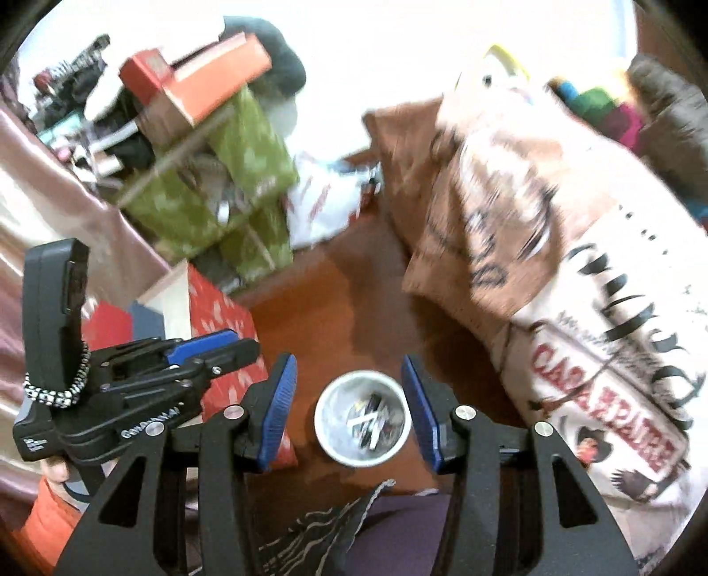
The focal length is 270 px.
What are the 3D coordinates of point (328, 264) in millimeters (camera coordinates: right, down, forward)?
(-56, -95, 912)

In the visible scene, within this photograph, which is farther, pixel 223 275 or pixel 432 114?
pixel 223 275

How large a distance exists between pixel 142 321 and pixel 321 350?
48.6 centimetres

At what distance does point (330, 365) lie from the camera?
737 mm

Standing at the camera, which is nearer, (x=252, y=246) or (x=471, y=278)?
(x=471, y=278)

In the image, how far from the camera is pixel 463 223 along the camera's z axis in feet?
1.026

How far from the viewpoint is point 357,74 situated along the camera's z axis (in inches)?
31.85

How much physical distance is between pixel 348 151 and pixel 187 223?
792 millimetres

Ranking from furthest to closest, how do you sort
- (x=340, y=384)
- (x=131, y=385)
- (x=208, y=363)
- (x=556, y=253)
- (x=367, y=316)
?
(x=367, y=316) > (x=340, y=384) > (x=556, y=253) > (x=208, y=363) > (x=131, y=385)

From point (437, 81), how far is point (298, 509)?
5.338 ft

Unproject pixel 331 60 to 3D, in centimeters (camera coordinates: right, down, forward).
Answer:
(-5.2, -86.4, 73.7)

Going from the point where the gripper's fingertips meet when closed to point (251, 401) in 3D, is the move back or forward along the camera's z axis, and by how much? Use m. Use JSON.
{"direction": "back", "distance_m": 0.047}

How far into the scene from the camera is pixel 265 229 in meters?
0.816

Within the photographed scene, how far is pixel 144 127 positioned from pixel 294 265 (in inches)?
26.75

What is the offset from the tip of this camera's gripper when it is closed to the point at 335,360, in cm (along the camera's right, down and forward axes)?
(-3.0, 15.1, 61.1)

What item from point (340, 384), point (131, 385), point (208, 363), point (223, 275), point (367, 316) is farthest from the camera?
point (223, 275)

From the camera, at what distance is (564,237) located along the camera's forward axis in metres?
0.229

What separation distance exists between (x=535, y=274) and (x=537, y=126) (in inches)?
10.47

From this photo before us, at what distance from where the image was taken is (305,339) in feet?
2.616

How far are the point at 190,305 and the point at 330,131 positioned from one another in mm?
878

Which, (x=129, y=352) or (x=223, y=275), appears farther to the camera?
(x=223, y=275)

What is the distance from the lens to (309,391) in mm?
716

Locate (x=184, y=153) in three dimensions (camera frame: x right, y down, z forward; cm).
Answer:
(-34.1, -29.5, 44.6)

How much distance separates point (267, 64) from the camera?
0.426 meters

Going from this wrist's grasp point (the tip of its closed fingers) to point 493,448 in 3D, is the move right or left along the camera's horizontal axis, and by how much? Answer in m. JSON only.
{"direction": "right", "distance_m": 0.039}

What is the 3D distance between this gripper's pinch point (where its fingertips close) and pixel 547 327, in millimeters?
240

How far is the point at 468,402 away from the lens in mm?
583
